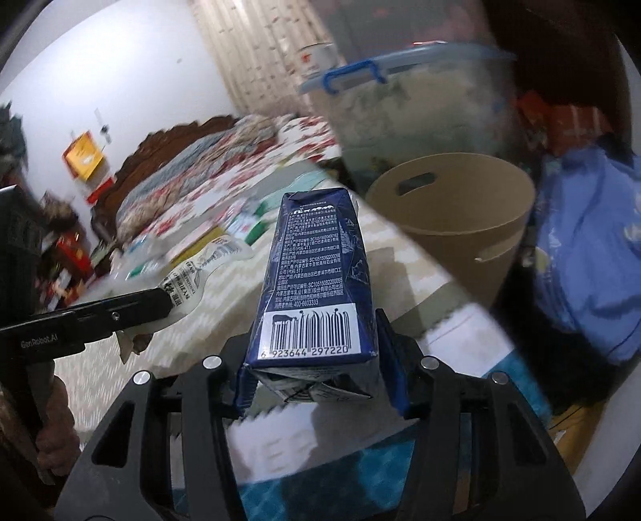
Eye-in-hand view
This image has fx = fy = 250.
Between the point at [327, 413] and the point at [471, 191], the nearer to the camera turns out to be the point at [327, 413].
The point at [172, 117] appears at a camera distance of 1822 mm.
Looking through the camera, the point at [252, 145] is about 1447 mm away.
